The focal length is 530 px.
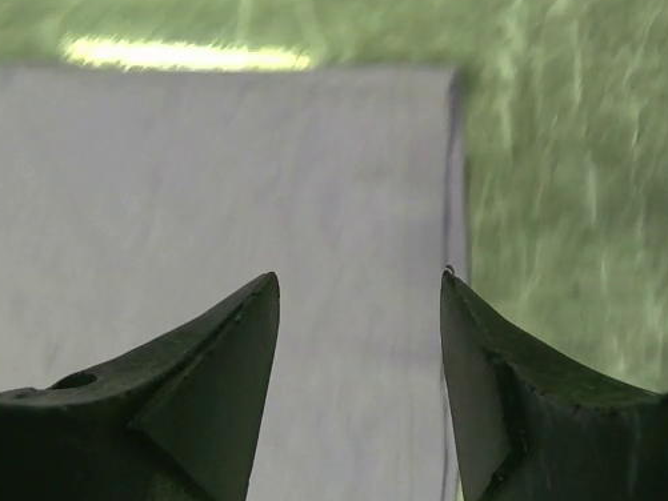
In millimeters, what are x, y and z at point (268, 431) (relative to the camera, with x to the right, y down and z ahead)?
(-30, 83, 250)

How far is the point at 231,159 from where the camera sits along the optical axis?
210 millimetres

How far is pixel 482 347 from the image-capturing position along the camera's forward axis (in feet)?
0.303

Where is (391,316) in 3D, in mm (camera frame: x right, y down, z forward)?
(24, 27, 216)

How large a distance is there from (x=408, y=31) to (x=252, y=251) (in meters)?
0.106

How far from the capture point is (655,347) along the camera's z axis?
0.193 meters

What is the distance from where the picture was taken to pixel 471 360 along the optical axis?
9.7 cm

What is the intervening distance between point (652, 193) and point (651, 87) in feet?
0.121

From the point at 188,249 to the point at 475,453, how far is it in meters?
0.164

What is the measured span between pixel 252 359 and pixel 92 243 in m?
0.150

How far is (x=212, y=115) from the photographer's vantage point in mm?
206

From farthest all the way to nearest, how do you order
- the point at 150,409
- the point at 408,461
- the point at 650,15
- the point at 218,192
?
the point at 408,461 → the point at 218,192 → the point at 650,15 → the point at 150,409

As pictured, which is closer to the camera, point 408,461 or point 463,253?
point 463,253

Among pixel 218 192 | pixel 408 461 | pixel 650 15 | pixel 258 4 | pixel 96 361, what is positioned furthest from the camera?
pixel 96 361

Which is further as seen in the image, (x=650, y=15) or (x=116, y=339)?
(x=116, y=339)

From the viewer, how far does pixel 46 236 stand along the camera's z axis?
0.244 meters

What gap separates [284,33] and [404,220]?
0.082m

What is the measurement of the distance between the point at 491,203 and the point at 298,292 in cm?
8.7

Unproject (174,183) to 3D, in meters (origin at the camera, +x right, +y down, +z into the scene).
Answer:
(-0.065, -0.028, 0.220)

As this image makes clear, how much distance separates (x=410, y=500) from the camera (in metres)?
0.244

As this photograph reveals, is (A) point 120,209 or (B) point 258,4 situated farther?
(A) point 120,209

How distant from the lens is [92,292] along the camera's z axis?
9.78 inches

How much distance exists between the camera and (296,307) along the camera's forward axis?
0.739 feet
